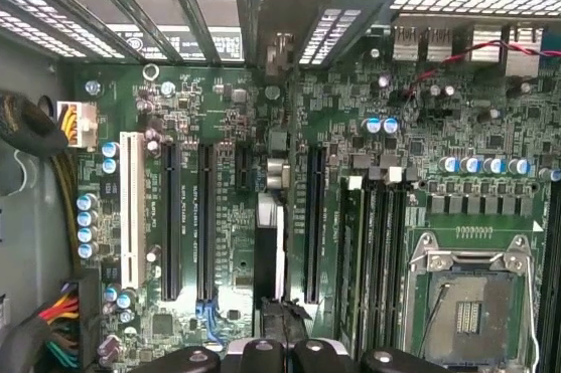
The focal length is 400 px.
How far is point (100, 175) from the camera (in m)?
0.23
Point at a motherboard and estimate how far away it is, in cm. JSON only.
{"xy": [410, 188], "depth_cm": 21.4}
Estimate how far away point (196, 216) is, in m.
0.23
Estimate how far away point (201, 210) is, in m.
0.23
